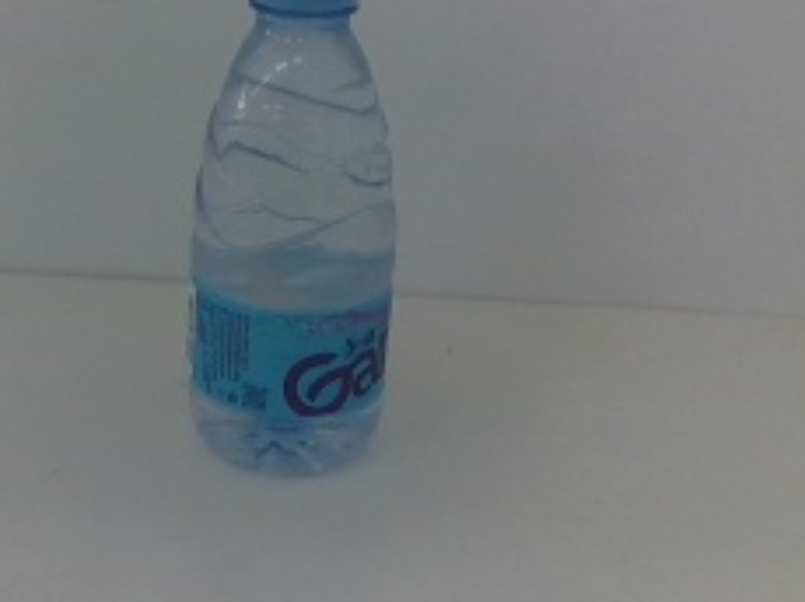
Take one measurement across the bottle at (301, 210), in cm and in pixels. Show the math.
True span ≈ 6.3 cm
Edges: (194, 210), (393, 210)
Apparent span = 393 - 194 = 199 px
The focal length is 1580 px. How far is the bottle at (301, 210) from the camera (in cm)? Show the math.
Distance = focal length × true span / apparent span = 1580 × 6.3 / 199 = 50.0 cm
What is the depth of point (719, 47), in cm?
60.0
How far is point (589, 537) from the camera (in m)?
0.490
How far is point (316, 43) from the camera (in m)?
0.475
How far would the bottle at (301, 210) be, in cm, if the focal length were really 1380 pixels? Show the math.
Distance = focal length × true span / apparent span = 1380 × 6.3 / 199 = 43.7 cm
